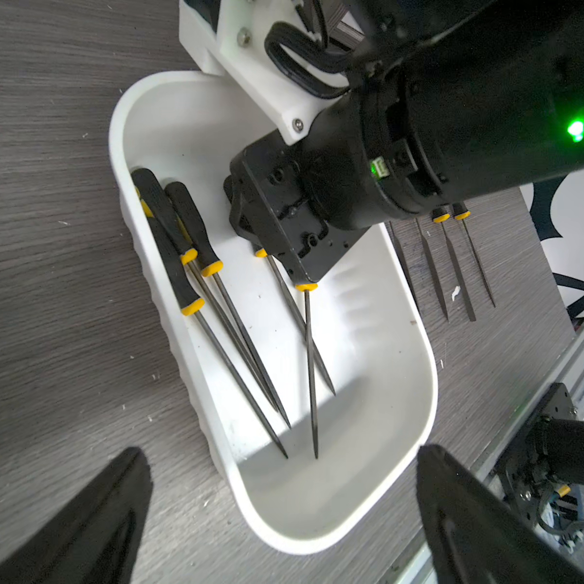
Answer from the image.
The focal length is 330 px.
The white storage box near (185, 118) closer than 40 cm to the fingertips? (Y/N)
Y.
